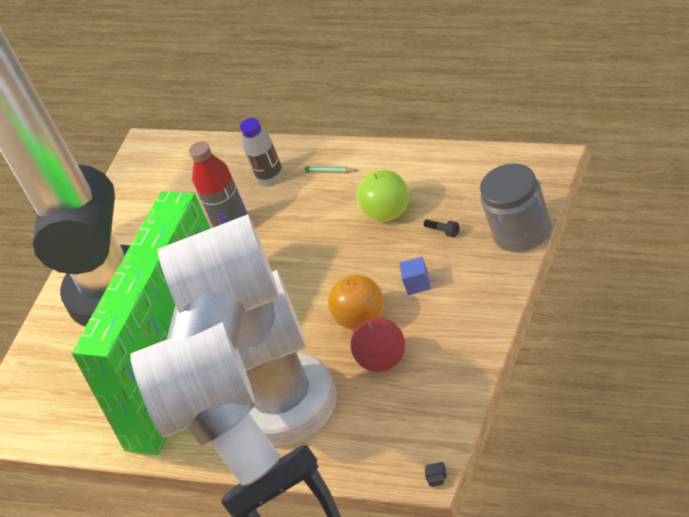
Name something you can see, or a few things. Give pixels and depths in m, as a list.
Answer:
- bottle (215, 186): 3.281 m
- pen (329, 169): 3.396 m

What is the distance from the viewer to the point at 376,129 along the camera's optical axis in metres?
4.790

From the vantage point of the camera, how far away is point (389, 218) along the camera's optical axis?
10.713ft

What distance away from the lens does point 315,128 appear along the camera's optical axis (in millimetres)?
4847

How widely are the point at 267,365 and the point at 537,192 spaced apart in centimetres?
46.1

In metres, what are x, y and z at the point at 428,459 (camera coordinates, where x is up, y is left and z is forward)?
(-0.262, -0.110, 2.955)

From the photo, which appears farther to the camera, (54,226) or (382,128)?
(382,128)

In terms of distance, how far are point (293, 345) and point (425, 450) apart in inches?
8.75

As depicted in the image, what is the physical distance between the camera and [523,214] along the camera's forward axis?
311.8 cm

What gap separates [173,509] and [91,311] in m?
0.998

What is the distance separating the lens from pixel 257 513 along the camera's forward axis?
9.099 ft

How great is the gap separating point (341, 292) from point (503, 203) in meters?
0.253

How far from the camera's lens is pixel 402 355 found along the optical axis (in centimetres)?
307.0

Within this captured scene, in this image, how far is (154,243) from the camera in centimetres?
308.5

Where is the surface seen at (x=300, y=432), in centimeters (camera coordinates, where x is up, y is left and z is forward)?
(-23.2, 5.9, 302.7)

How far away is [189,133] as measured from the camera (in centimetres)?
356.1

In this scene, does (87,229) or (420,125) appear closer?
(87,229)
